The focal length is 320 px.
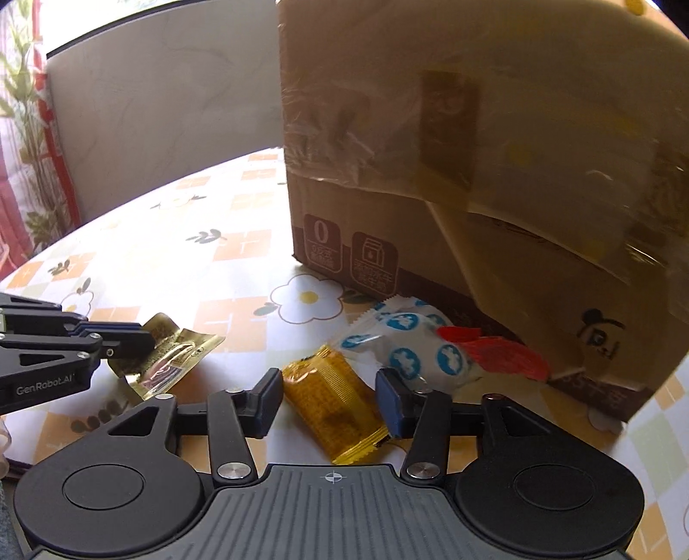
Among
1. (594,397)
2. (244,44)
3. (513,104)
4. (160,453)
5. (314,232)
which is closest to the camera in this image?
(160,453)

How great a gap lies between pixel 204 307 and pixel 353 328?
0.394 ft

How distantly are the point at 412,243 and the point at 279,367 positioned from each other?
106 mm

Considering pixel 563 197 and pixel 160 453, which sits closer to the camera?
pixel 160 453

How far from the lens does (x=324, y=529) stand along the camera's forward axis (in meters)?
0.042

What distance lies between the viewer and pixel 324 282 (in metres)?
0.247

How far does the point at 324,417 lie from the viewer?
0.490 ft

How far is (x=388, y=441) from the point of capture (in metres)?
0.145

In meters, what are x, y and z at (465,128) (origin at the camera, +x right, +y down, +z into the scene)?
(0.060, -0.077, 0.121)

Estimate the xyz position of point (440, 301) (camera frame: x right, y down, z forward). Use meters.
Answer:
(0.066, 0.002, 0.185)

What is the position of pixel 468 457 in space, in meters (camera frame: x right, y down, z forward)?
(0.066, 0.075, 0.130)

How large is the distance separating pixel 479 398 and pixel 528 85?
0.161m

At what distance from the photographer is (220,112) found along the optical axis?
2.995 feet

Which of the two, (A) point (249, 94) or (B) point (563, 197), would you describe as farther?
(A) point (249, 94)

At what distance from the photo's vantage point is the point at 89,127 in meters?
0.780

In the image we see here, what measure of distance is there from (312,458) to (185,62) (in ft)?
3.812

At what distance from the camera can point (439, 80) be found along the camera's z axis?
0.115 metres

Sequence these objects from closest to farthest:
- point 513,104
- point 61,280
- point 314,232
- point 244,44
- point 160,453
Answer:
point 160,453
point 513,104
point 314,232
point 61,280
point 244,44

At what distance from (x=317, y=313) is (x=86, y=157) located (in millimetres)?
1201

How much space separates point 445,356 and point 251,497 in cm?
12.1

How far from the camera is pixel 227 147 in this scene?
0.997 meters

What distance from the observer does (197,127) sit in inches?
36.23

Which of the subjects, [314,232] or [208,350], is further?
[314,232]
